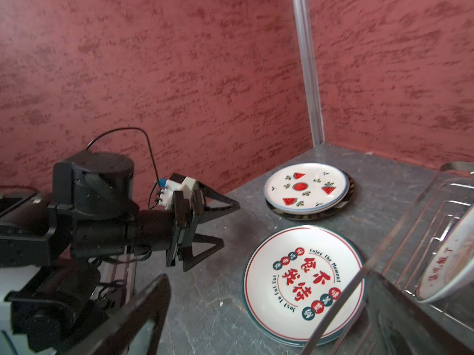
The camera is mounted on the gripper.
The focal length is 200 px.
If the dish rack at (399,259) were dragged vertically to the bottom of the photo, would the bottom-right quarter contain it? Yes.
Pushing the dish rack at (399,259) rightward: does that bring it nearer the image centre? No.
